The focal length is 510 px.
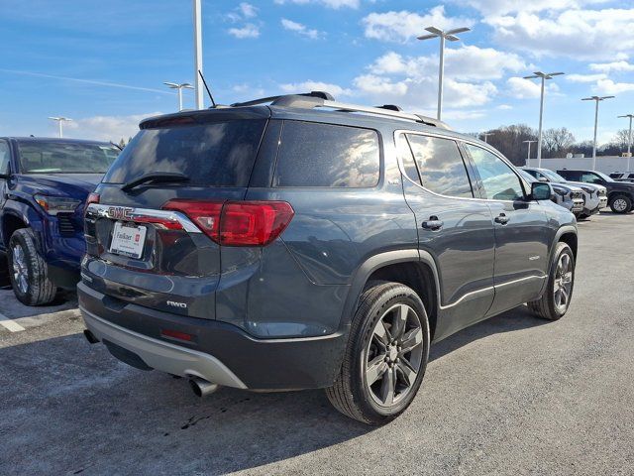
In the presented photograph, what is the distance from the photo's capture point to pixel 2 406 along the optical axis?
3264 millimetres

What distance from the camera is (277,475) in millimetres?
2547

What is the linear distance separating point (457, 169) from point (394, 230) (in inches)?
44.8

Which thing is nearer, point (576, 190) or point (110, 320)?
point (110, 320)

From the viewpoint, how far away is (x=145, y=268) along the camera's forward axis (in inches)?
107

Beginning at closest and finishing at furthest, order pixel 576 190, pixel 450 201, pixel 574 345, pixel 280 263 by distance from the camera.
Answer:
pixel 280 263 → pixel 450 201 → pixel 574 345 → pixel 576 190

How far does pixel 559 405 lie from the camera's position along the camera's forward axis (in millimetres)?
3291

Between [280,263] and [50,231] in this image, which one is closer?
[280,263]

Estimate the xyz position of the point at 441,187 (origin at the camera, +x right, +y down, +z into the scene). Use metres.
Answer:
(0.85, -0.34, 3.52)

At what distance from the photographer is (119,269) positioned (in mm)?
2891

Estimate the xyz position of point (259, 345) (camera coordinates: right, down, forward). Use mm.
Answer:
(-278, 517, 2463)

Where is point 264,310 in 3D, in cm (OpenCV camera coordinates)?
(-25, 35, 246)

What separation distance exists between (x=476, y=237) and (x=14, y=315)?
4508 millimetres

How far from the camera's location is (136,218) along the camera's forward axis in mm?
2756

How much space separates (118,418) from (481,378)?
2483mm

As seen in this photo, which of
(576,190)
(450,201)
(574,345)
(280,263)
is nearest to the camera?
(280,263)

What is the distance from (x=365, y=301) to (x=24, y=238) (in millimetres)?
3962

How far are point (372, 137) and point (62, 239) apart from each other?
3261mm

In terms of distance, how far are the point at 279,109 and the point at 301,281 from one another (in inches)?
36.7

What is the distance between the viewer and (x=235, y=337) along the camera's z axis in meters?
2.45

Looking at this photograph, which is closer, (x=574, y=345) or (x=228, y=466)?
(x=228, y=466)

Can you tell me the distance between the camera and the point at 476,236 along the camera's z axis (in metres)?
3.67

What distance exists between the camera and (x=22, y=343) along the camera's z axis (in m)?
4.37
